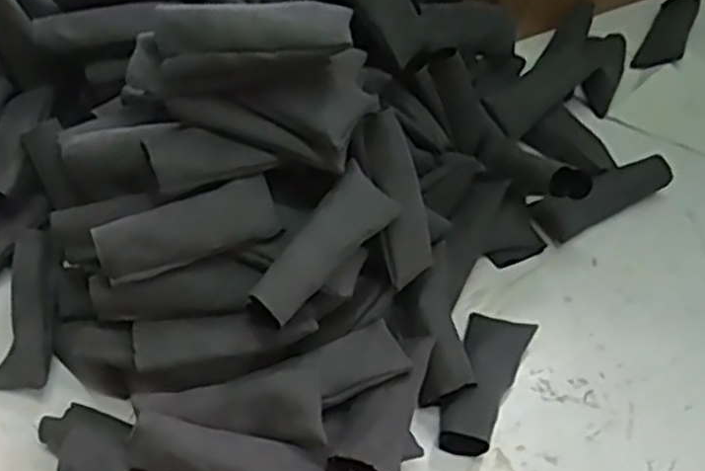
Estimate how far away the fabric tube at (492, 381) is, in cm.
48.3
